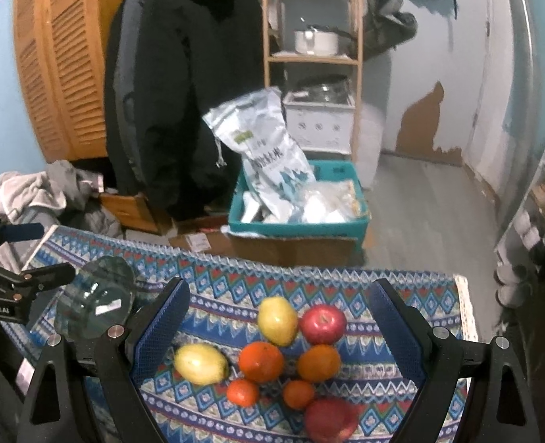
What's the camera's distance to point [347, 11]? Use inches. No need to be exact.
26
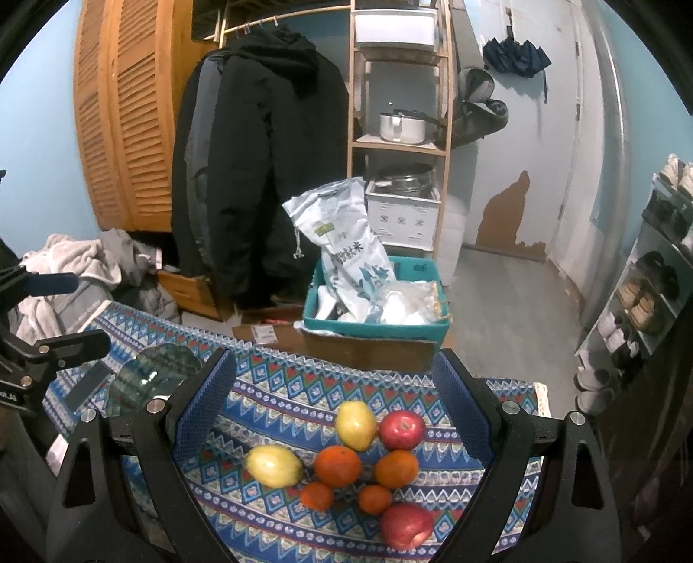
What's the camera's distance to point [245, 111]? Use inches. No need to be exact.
21
